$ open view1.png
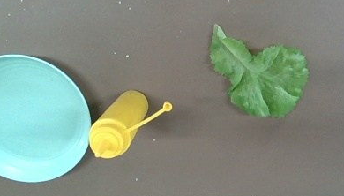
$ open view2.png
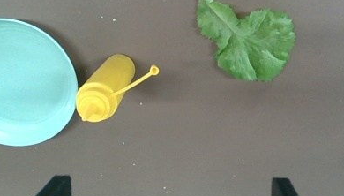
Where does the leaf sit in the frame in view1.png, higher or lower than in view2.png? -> lower
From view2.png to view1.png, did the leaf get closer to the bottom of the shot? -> yes
